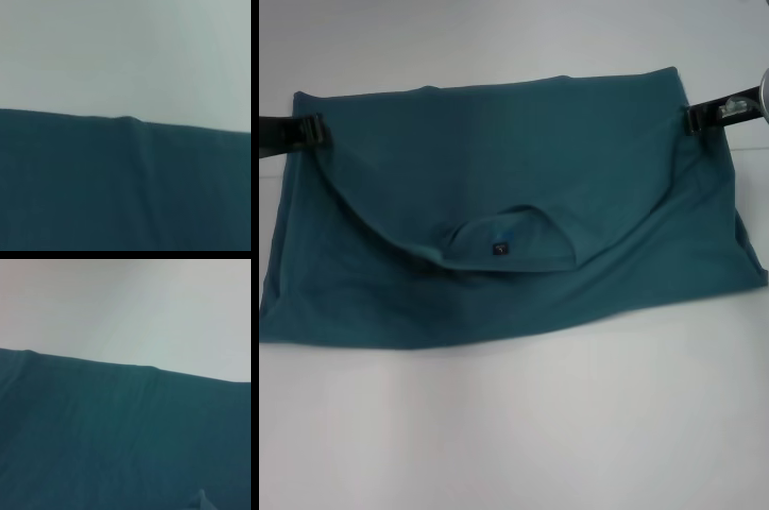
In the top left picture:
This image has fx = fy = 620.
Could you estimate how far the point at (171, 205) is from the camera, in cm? Approximately 43.0 cm.
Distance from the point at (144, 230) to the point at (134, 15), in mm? About 263 mm.
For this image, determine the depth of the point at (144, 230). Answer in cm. Depth: 40.4 cm.
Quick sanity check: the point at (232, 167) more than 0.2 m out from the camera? yes
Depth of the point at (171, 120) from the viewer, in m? It's 0.503 m away.
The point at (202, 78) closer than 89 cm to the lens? yes
